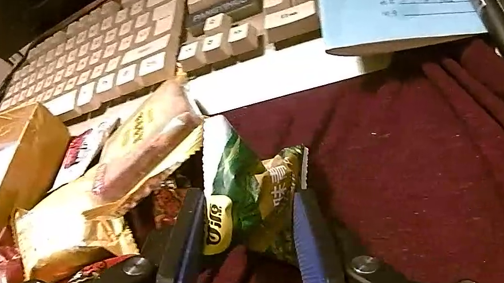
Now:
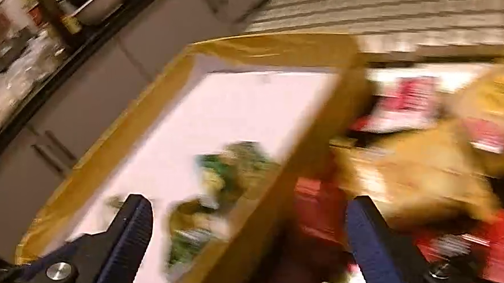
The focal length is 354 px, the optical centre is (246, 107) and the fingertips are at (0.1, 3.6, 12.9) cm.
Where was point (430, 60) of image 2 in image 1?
[109, 104]
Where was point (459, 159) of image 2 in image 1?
[91, 206]
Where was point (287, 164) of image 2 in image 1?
out of view
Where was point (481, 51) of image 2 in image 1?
[143, 83]
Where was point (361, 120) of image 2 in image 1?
[52, 182]
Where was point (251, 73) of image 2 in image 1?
[3, 151]
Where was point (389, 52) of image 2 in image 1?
[75, 108]
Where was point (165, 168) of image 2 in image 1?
out of view
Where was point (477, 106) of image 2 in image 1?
[115, 147]
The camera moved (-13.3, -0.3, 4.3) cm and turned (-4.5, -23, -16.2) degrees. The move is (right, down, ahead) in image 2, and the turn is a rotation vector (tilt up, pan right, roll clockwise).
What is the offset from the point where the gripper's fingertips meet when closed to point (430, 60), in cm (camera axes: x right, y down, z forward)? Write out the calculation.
In image 1: (109, 104)
Lens distortion: too large to triangulate
Depth ≈ 25.3 cm
Right of the camera ≈ 14.7 cm
Down from the camera ≈ -3.7 cm
Offset = (right, down, depth) - fingertips = (14.7, -3.7, 25.3) - (0.1, 3.6, 12.9) = (14.6, -7.3, 12.4) cm
Is that point where the fingertips would close? no
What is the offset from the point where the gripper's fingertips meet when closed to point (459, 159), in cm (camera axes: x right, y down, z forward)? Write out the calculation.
In image 1: (91, 206)
Lens distortion: too large to triangulate
Depth ≈ 16.3 cm
Right of the camera ≈ 11.4 cm
Down from the camera ≈ 2.8 cm
Offset = (right, down, depth) - fingertips = (11.4, 2.8, 16.3) - (0.1, 3.6, 12.9) = (11.3, -0.8, 3.4) cm
Is that point where the fingertips would close? no
